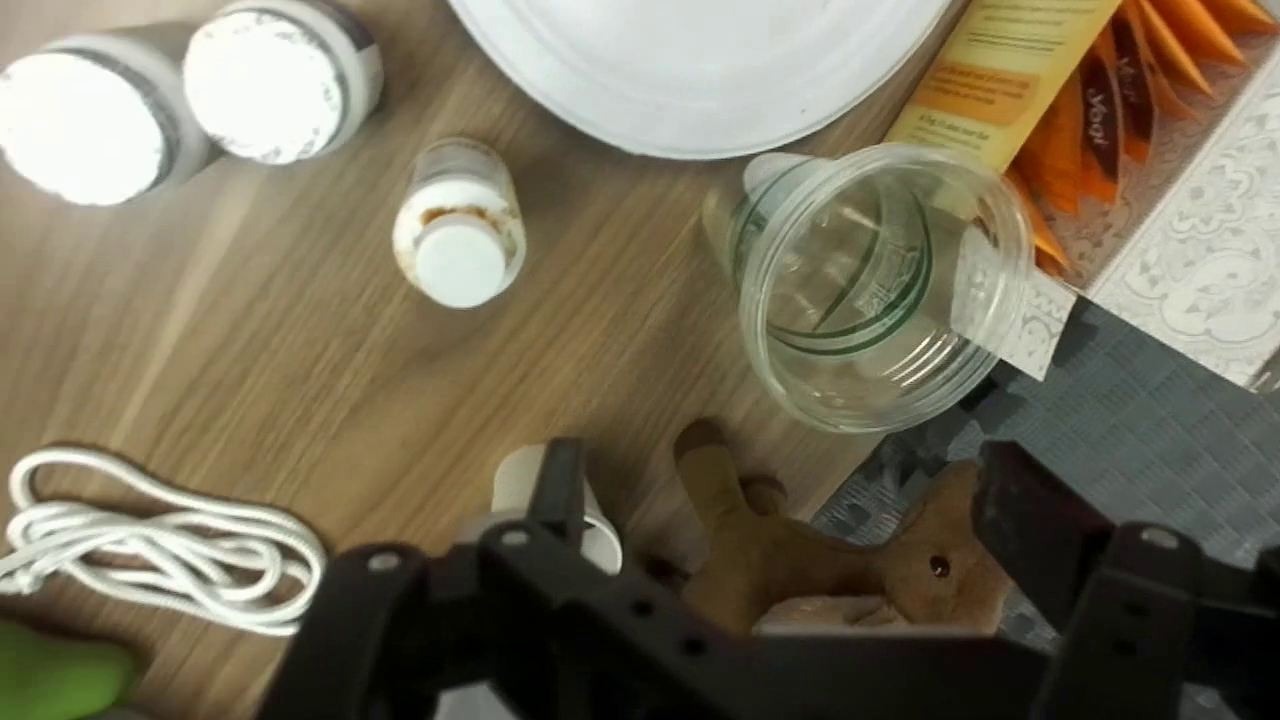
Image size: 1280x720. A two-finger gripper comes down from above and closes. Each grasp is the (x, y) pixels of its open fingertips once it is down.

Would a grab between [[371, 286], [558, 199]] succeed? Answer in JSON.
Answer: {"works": true}

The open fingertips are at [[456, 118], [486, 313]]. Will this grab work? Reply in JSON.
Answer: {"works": true}

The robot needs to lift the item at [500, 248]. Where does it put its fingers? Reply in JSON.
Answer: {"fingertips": [[359, 214], [556, 232]]}

